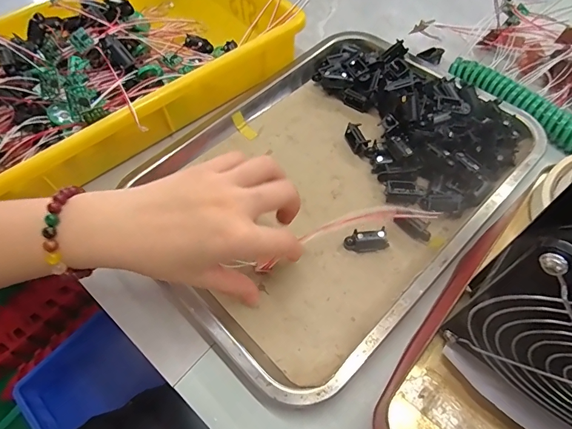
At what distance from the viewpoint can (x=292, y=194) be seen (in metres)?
0.268

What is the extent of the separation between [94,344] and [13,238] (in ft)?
1.858

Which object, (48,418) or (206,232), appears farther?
(48,418)

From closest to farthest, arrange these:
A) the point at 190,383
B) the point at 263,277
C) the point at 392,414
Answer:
the point at 392,414 < the point at 190,383 < the point at 263,277

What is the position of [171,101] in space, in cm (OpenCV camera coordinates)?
(-11.0, -10.8, 36.7)

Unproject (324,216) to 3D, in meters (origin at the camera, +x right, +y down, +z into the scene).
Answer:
(0.035, 0.001, 0.346)

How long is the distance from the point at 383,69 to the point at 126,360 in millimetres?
671

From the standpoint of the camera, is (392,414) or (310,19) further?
(310,19)

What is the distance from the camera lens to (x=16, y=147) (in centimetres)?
35.5

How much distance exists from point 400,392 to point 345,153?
9.15 inches

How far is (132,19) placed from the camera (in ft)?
1.392

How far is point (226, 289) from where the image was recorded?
282mm

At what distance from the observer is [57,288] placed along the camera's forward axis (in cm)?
106.8

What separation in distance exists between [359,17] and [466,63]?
17.1 cm

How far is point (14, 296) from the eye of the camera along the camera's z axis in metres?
1.062

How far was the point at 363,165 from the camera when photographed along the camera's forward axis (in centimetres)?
37.4

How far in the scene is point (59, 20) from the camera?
0.445 m

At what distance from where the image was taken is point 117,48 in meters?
0.370

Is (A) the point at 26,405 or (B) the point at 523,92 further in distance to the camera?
(A) the point at 26,405

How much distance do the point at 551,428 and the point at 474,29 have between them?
362 mm

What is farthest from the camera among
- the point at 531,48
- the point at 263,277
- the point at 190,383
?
the point at 531,48

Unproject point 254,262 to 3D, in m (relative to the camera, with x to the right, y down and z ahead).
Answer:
(-0.027, 0.040, 0.320)

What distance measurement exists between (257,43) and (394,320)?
293 millimetres
